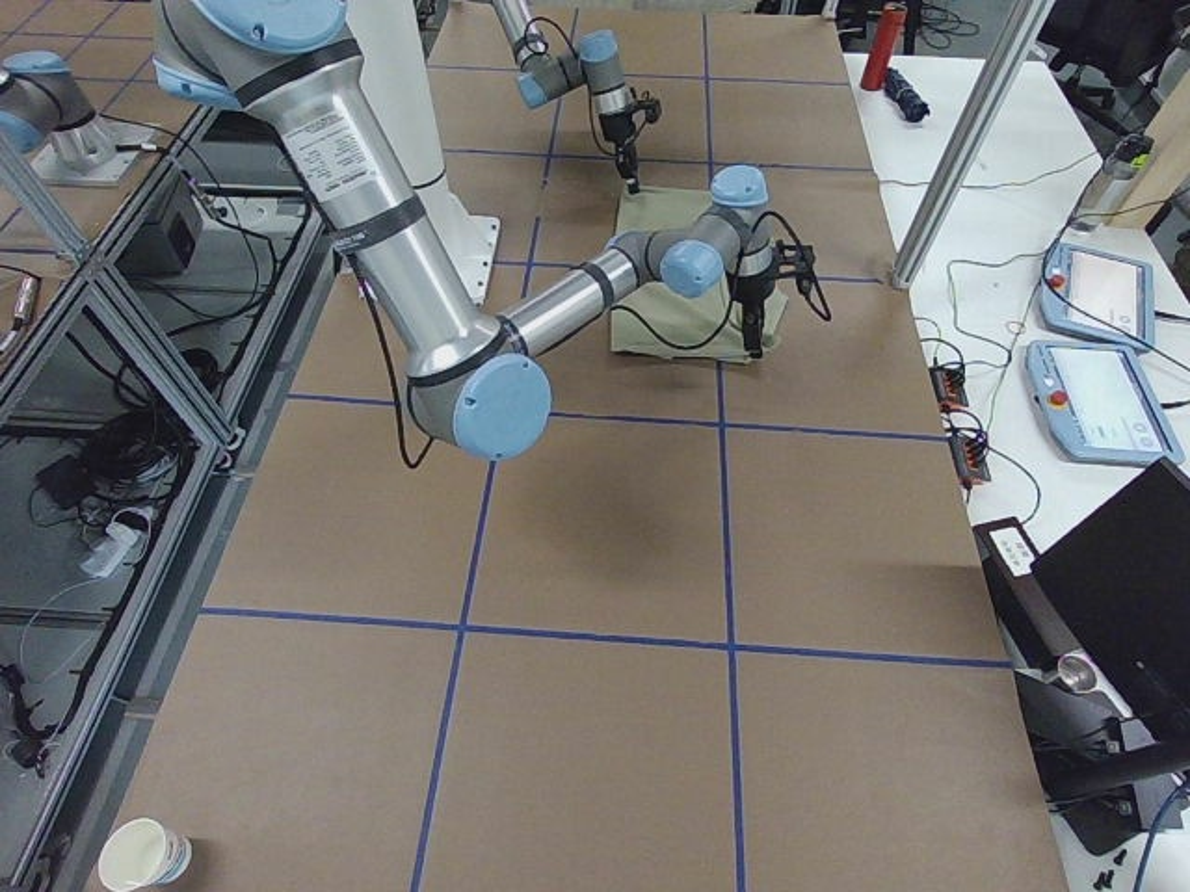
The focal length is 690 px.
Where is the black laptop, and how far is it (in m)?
(1118, 580), 0.875 m
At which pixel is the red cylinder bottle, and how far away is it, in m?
(887, 28), 1.950 m
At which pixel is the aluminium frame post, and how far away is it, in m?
(1023, 28), 1.012 m
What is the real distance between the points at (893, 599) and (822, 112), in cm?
137.1
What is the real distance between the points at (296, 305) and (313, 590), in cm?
177.6
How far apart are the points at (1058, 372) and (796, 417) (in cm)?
61.4
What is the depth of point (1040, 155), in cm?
189.4
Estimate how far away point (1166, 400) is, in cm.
138.3
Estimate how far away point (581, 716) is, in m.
0.950
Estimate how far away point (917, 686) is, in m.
0.973
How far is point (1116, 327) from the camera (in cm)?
146.8
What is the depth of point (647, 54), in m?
2.001
